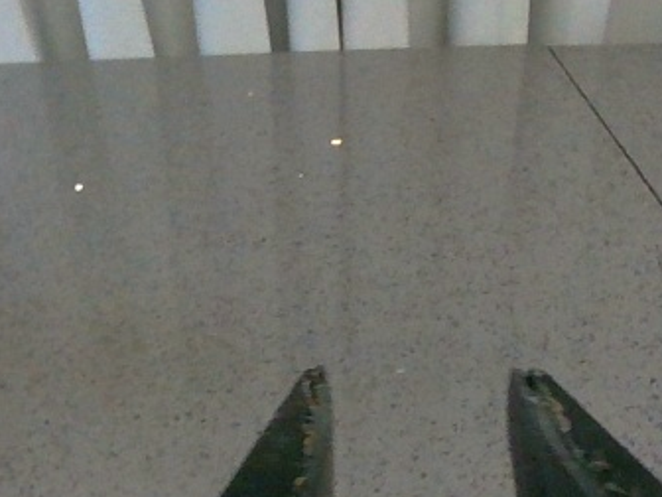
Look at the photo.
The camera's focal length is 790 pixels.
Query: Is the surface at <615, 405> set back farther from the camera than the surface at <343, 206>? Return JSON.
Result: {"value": false}
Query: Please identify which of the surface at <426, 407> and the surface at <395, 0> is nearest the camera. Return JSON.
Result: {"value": "surface at <426, 407>"}
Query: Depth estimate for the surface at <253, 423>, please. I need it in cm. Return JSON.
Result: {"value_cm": 33.7}
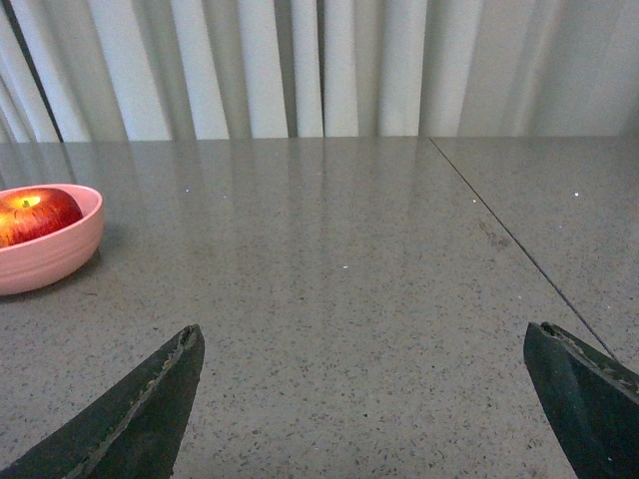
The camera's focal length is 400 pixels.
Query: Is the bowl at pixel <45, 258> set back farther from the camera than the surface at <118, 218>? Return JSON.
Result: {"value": false}
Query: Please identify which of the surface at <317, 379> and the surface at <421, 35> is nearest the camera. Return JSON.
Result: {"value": "surface at <317, 379>"}
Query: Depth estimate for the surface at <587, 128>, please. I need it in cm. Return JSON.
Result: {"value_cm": 74.2}
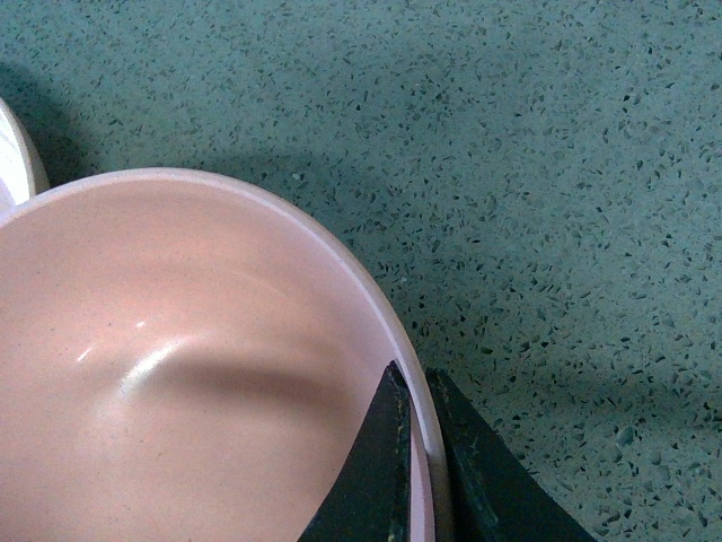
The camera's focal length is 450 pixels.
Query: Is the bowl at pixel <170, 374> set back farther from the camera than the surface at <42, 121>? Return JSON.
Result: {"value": false}
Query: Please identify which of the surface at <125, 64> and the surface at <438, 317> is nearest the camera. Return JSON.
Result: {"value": "surface at <438, 317>"}
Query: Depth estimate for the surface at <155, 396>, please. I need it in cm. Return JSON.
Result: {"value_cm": 13.7}
